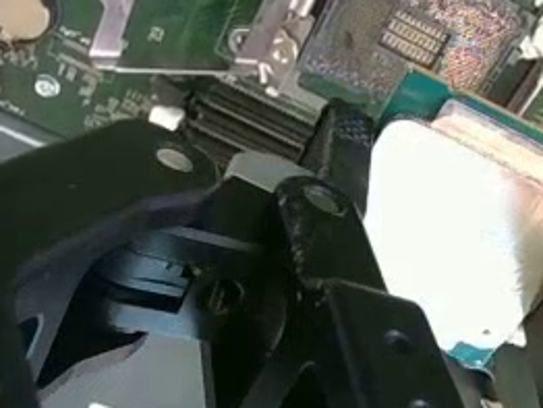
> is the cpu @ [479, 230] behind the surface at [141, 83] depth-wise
no
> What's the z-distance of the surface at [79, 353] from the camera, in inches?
Depth: 3.9 in.
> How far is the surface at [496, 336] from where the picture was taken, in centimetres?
15.4 cm from the camera.
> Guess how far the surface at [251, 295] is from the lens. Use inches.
Estimated at 4.3 in.
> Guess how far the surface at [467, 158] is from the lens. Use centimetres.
The camera is 13.3 cm from the surface at [467, 158].
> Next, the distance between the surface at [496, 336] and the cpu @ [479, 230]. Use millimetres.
Straight line: 26 mm.
